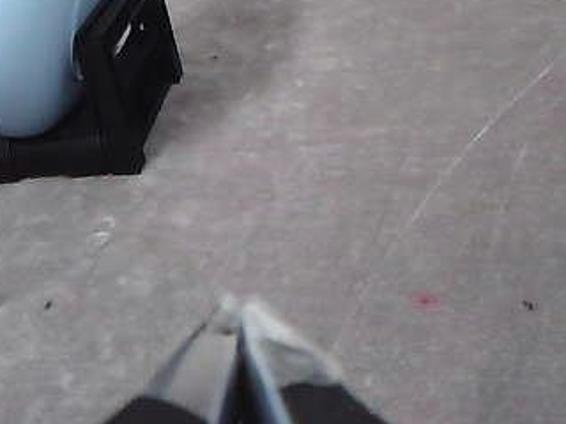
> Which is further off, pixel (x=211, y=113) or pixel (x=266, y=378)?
The more distant is pixel (x=211, y=113).
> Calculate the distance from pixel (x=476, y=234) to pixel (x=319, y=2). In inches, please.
About 11.3 inches, straight-line.
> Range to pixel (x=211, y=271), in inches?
Approximately 13.5 inches.
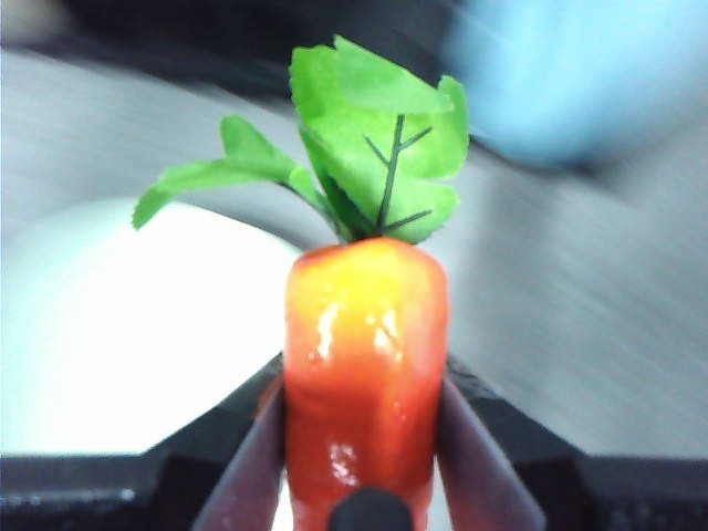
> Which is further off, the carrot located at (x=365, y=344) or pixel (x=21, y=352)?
The more distant is pixel (x=21, y=352).
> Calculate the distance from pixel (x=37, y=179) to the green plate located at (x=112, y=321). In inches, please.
About 4.4 inches, straight-line.
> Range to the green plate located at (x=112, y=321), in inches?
Approximately 10.4 inches.
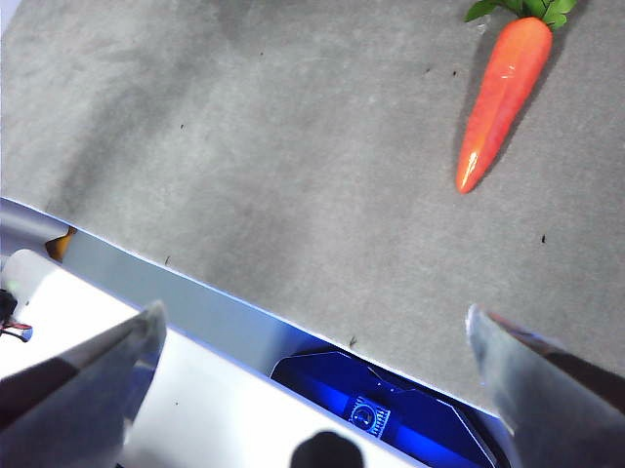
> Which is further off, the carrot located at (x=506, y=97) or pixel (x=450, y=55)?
The more distant is pixel (x=450, y=55).
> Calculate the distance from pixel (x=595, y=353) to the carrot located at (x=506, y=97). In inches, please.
About 7.4 inches, straight-line.
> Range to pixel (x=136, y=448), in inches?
Approximately 15.8 inches.
